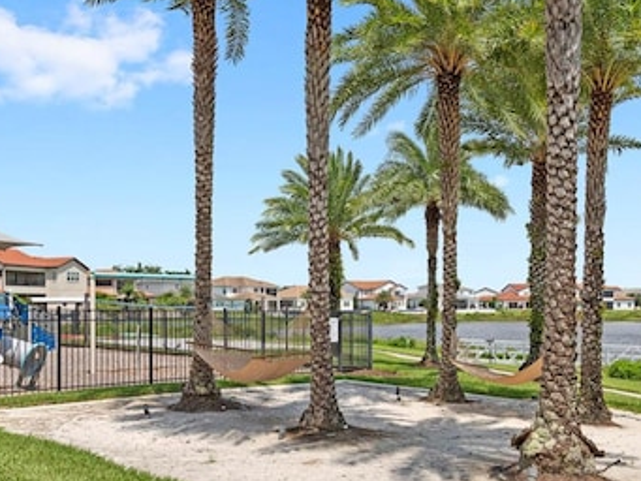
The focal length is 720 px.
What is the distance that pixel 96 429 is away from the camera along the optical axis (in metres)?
10.5

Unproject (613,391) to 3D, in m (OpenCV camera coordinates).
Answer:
(7.36, 3.82, 18.11)

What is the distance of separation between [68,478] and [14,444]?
84.5 inches

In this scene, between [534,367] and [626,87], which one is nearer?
[534,367]

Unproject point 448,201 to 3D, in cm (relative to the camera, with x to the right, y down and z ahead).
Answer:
(266, -78, 1525)

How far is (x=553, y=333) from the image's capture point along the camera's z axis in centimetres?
804

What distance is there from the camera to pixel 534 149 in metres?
22.7

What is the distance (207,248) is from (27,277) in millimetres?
56236

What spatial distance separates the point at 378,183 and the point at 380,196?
1877 mm

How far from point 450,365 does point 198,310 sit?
16.4 ft

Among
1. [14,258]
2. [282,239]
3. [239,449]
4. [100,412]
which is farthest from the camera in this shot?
[14,258]

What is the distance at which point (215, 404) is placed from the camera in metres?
12.7

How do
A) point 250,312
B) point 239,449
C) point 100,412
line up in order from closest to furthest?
point 239,449, point 100,412, point 250,312

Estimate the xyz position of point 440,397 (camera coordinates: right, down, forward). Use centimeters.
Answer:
(238, 312, 1420)

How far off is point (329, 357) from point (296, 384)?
683cm

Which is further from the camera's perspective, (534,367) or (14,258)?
(14,258)

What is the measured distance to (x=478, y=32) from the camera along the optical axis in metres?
15.0

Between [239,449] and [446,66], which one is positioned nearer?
[239,449]

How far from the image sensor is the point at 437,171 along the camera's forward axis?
27.1 metres

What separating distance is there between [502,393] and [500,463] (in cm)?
774

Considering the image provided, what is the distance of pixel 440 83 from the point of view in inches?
636

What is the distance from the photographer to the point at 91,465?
7.75 meters

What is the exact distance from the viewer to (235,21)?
52.6ft
